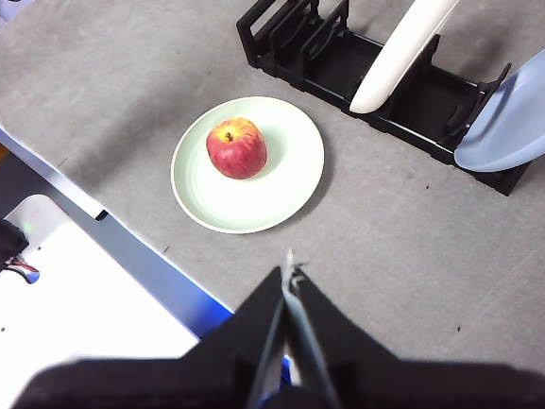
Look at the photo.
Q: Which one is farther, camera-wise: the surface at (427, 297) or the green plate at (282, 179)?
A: It would be the green plate at (282, 179).
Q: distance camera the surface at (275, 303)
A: Around 10.4 cm.
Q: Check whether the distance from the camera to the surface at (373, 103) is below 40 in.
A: Yes
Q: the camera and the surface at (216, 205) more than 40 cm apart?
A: Yes
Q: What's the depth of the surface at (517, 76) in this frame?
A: Roughly 50.8 cm.
